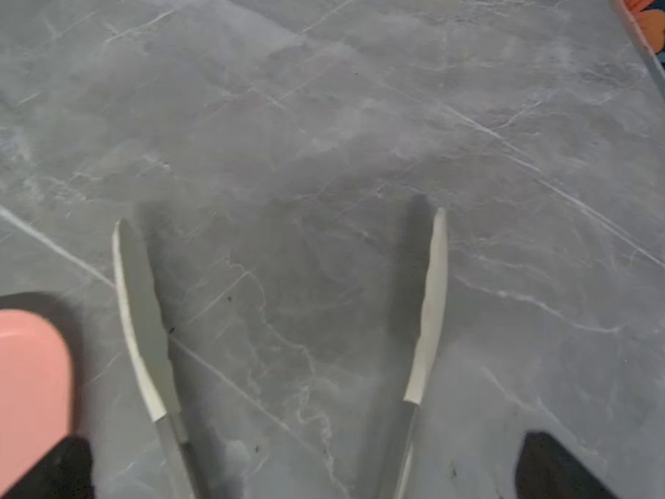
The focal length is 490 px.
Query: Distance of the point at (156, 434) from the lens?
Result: Looks like 9.3 in.
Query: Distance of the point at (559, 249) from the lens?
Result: Looks like 11.2 in.
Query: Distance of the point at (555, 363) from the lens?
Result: Looks like 10.4 in.
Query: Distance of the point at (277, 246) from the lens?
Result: Looks like 10.7 in.
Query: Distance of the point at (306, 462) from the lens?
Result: Looks like 9.5 in.
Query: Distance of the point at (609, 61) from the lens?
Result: Looks like 13.1 in.
